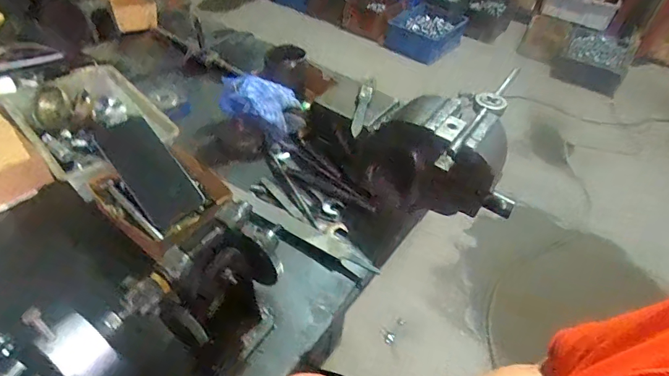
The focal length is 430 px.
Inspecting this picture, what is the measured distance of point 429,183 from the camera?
662 millimetres

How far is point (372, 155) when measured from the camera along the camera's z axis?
663 mm

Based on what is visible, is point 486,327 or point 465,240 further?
point 465,240

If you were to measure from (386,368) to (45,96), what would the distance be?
992mm

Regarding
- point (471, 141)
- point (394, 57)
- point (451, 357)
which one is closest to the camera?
point (471, 141)

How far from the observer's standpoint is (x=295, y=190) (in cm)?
67.9

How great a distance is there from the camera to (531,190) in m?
2.088

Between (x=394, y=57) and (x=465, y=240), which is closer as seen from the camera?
(x=465, y=240)

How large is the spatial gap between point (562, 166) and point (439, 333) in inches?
50.76

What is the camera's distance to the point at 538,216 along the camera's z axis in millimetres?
1442

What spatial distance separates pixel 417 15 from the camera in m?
2.552

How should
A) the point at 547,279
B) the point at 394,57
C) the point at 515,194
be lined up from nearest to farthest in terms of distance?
the point at 547,279 → the point at 515,194 → the point at 394,57

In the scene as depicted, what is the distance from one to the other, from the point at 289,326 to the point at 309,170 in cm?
28.2

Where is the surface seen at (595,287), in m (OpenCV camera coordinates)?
(0.762, 0.290, 1.255)

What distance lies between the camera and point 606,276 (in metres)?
1.293

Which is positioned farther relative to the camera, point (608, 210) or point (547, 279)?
point (608, 210)

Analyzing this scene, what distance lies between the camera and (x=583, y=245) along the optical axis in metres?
1.345

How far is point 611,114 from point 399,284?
166.2 centimetres

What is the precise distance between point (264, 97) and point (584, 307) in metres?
1.090

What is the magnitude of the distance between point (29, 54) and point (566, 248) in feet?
4.901

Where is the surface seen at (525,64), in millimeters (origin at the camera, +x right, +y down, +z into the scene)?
(1096, -706, 2456)

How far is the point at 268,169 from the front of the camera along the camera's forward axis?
0.705 m

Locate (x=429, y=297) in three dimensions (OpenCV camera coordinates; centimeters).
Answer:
(27.8, 32.1, 125.6)
